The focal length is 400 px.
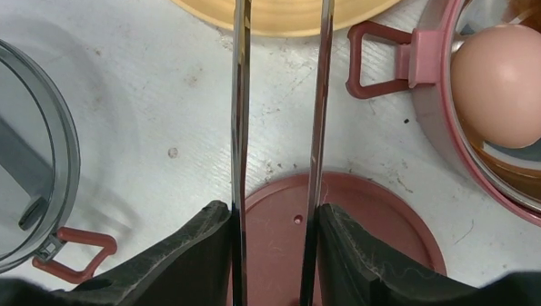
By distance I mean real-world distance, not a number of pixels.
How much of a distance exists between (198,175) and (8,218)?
14.3 centimetres

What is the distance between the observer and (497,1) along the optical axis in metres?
0.201

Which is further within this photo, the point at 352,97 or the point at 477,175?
the point at 352,97

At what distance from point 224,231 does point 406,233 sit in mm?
148

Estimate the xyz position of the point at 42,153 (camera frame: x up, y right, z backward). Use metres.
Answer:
(0.000, -0.150, -0.262)

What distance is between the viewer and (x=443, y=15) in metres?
0.153

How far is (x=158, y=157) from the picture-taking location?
0.252m

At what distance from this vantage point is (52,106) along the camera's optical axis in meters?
0.214

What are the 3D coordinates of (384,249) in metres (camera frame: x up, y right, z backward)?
(-0.023, 0.027, -0.094)

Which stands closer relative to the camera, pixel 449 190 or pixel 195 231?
pixel 195 231

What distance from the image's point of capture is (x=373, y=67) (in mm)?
220

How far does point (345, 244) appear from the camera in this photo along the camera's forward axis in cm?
9.6

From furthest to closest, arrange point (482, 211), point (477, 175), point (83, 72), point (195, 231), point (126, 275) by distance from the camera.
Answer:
point (83, 72)
point (482, 211)
point (477, 175)
point (195, 231)
point (126, 275)

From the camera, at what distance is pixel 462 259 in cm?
23.1

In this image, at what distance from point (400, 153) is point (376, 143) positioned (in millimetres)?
15

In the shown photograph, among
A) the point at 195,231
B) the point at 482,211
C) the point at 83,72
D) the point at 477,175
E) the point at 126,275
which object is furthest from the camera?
the point at 83,72

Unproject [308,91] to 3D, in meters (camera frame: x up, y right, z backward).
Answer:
(0.036, 0.022, -0.228)

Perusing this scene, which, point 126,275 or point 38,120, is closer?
point 126,275

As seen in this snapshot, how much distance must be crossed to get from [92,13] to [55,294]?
9.55 inches

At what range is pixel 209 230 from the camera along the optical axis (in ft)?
0.351

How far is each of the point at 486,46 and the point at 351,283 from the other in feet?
0.472

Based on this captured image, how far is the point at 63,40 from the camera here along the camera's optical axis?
249 mm

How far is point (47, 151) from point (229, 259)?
0.615ft
